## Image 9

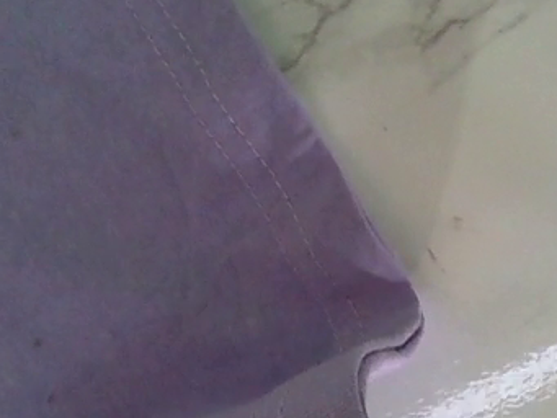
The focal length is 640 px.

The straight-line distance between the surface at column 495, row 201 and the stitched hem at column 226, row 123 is 6.2 centimeters.
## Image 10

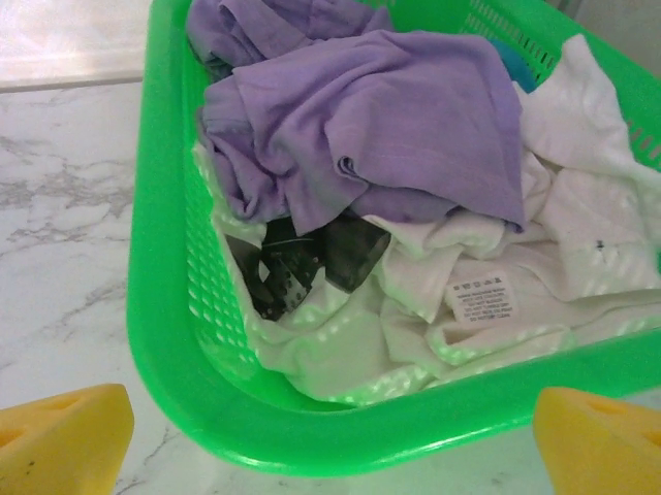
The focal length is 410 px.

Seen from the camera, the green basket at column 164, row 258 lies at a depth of 14.9 centimeters.
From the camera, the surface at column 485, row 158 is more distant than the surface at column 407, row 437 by 9.5 centimeters.
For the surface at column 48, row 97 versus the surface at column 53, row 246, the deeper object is the surface at column 48, row 97.
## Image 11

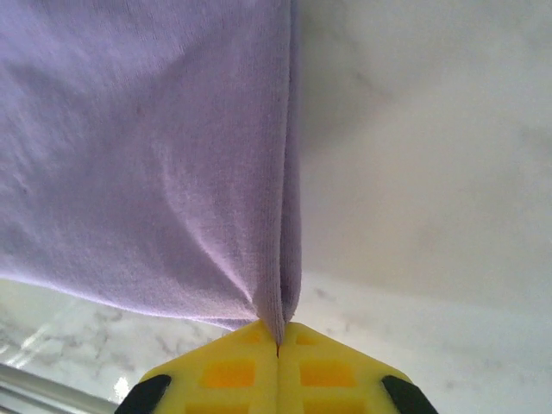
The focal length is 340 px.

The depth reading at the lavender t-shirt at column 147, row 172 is 11.5 centimeters.
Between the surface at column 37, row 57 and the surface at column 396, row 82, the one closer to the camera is the surface at column 396, row 82.
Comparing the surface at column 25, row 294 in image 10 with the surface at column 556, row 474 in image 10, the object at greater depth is the surface at column 25, row 294 in image 10.
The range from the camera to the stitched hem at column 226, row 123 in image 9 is 14.5 centimeters.
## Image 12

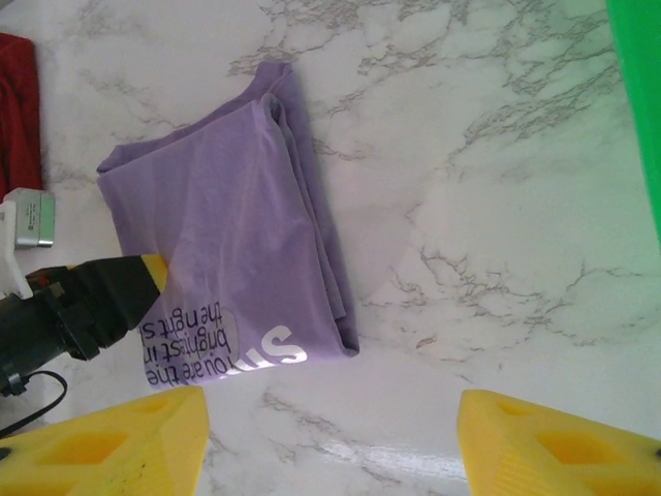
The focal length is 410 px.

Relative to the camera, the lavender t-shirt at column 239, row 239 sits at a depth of 30.8 centimeters.
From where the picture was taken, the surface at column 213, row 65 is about 33.8 centimeters away.
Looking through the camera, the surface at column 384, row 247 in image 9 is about 14.4 centimeters away.
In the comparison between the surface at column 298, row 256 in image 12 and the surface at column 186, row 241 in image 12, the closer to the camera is the surface at column 298, row 256 in image 12.
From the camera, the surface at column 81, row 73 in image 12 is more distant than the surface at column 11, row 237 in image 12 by 13.7 centimeters.
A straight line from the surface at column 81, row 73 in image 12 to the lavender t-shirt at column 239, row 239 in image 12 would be 27.8 centimeters long.
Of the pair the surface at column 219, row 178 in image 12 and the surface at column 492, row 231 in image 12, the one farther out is the surface at column 219, row 178 in image 12.
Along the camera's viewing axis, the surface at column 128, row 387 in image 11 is 19.3 centimeters out.
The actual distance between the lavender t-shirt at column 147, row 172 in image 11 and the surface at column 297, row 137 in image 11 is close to 5.4 centimeters.
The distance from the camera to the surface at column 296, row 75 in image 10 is 23.1 centimeters.
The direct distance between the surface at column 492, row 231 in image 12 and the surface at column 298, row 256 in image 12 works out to 12.7 centimeters.
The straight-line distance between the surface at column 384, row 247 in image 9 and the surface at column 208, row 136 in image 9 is 4.6 centimeters.
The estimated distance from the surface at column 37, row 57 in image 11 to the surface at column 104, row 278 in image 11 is 8.4 centimeters.
